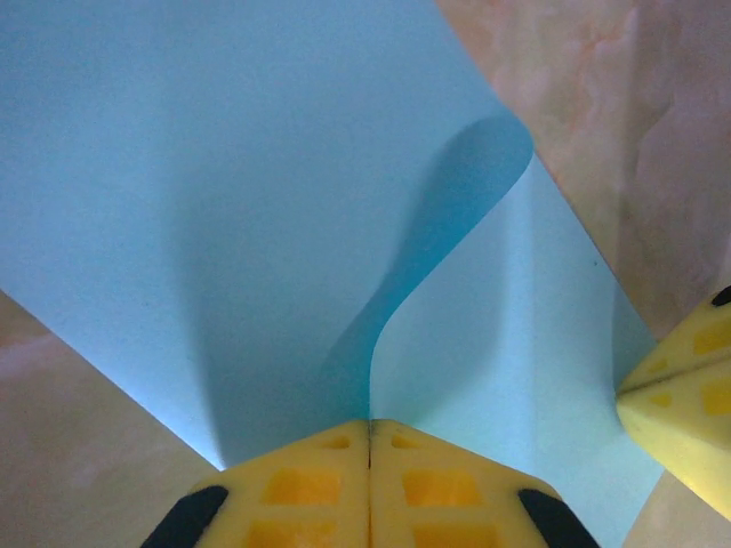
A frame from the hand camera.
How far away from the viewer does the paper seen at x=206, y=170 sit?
about 8.3 centimetres

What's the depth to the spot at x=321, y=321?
about 9.2 centimetres

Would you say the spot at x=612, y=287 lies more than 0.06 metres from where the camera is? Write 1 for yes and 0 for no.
1

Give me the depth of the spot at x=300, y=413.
about 9.1 centimetres

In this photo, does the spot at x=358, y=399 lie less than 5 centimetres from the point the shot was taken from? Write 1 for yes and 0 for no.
0

